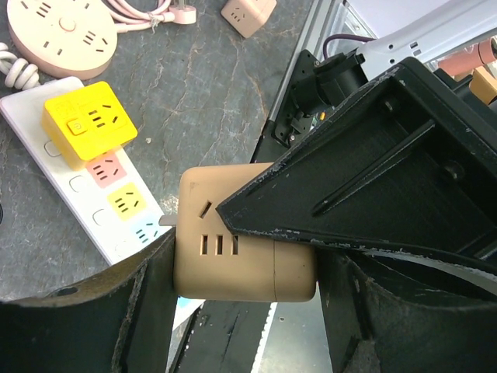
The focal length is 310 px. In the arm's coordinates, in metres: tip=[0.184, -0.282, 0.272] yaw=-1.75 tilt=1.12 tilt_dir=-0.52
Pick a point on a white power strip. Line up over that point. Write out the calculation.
White power strip: pixel (90, 190)
Spot straight below the gripper: (249, 225)
Offset right in the picture ≈ -0.049 m
Offset up in the picture ≈ 0.039 m
Picture right, in the arm's axes = (cos(yaw), sin(yaw)) = (cos(-1.75), sin(-1.75)) = (-0.178, -0.984)
Picture up, in the arm's axes = (-sin(yaw), cos(yaw)) = (0.984, -0.178)
Move = offset right · picture right + offset up · picture up = -0.049 · (-0.178, -0.984) + 0.039 · (0.984, -0.178) = (0.047, 0.041) m
Goal = tip + move = (0.184, -0.282) + (0.047, 0.041) = (0.231, -0.241) m
Length of the move = √(0.047² + 0.041²) = 0.062 m
Already lined up (within 0.02 m)? 0.062 ≥ 0.02, so no
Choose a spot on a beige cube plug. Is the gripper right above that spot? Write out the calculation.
Beige cube plug: pixel (220, 266)
Spot straight below the gripper: (249, 225)
Offset right in the picture ≈ -0.026 m
Offset up in the picture ≈ -0.016 m
Picture right, in the arm's axes = (cos(yaw), sin(yaw)) = (cos(-1.75), sin(-1.75)) = (-0.178, -0.984)
Picture up, in the arm's axes = (-sin(yaw), cos(yaw)) = (0.984, -0.178)
Move = offset right · picture right + offset up · picture up = -0.026 · (-0.178, -0.984) + (-0.016) · (0.984, -0.178) = (-0.011, 0.028) m
Goal = tip + move = (0.184, -0.282) + (-0.011, 0.028) = (0.173, -0.254) m
Length of the move = √((-0.011)² + 0.028²) = 0.030 m
Lined up (within 0.02 m)? 0.030 ≥ 0.02, so no
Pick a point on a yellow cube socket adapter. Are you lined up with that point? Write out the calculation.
Yellow cube socket adapter: pixel (85, 120)
Spot straight below the gripper: (249, 225)
Offset right in the picture ≈ -0.062 m
Offset up in the picture ≈ 0.094 m
Picture right, in the arm's axes = (cos(yaw), sin(yaw)) = (cos(-1.75), sin(-1.75)) = (-0.178, -0.984)
Picture up, in the arm's axes = (-sin(yaw), cos(yaw)) = (0.984, -0.178)
Move = offset right · picture right + offset up · picture up = -0.062 · (-0.178, -0.984) + 0.094 · (0.984, -0.178) = (0.104, 0.044) m
Goal = tip + move = (0.184, -0.282) + (0.104, 0.044) = (0.288, -0.238) m
Length of the move = √(0.104² + 0.044²) = 0.113 m
Lined up (within 0.02 m)? 0.113 ≥ 0.02, so no
